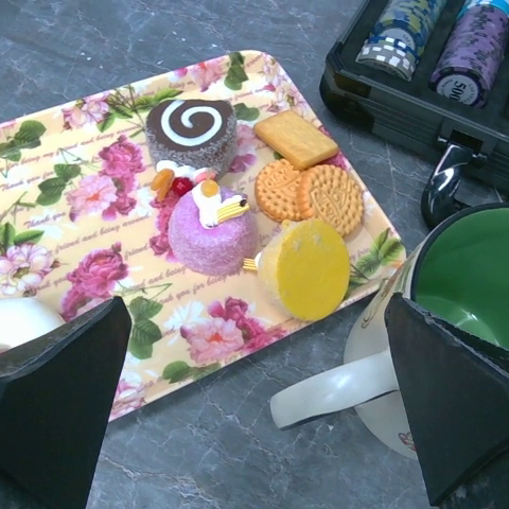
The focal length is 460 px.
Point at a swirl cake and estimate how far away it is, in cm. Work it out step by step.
Pixel: (190, 124)
Edges: (146, 138), (235, 138)
Size in pixels = 235 - 146 = 89 px
True size ≈ 5.6 cm
Depth = focal length × true size / size in pixels = 460 × 5.6 / 89 = 28.9 cm
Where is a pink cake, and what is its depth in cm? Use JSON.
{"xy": [212, 249], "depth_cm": 26.5}
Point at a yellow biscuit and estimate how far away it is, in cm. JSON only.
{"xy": [287, 132], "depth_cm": 31.9}
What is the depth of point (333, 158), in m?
0.315
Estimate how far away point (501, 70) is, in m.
0.312
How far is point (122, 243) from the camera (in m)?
0.288
